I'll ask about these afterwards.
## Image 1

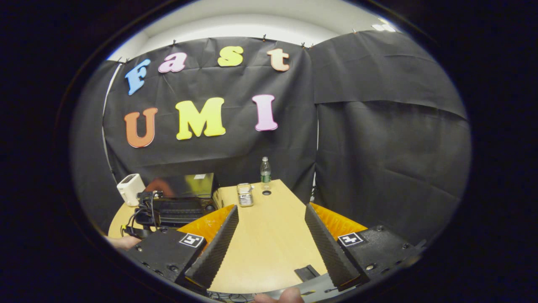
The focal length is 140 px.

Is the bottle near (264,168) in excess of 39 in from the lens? No.
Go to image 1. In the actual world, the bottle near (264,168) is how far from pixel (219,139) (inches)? 14.7
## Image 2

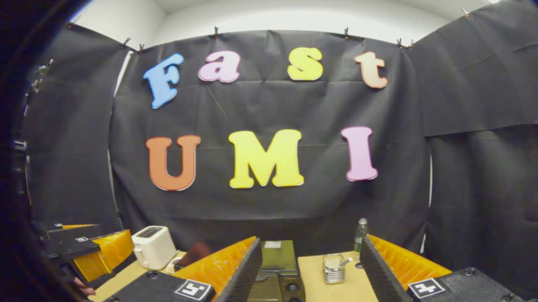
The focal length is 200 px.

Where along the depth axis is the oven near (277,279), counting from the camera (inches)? 14.9
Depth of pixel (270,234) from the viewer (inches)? 34.1
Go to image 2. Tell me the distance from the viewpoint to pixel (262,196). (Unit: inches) 35.3
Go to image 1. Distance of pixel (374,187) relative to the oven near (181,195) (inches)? 37.3
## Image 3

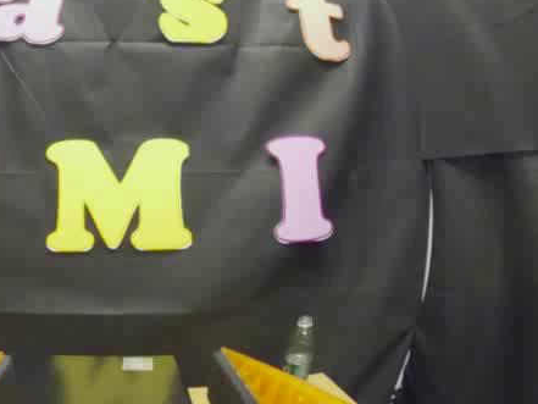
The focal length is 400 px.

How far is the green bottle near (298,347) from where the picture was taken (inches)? 31.2
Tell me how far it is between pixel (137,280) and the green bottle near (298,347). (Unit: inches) 16.3
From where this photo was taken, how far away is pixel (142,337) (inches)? 33.5
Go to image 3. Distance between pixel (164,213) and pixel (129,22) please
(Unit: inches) 22.6
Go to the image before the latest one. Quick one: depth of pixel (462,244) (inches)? 18.7
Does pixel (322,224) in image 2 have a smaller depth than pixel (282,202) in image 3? Yes.
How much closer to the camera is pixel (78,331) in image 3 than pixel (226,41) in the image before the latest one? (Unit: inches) 7.0
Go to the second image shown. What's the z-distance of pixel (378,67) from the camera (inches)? 37.7
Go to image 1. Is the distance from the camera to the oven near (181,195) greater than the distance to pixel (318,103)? No.
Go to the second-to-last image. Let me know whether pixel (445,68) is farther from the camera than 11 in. Yes.
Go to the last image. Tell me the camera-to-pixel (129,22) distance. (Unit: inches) 34.5
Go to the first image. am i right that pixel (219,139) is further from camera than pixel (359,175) Yes.
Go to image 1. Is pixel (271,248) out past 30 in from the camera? No.
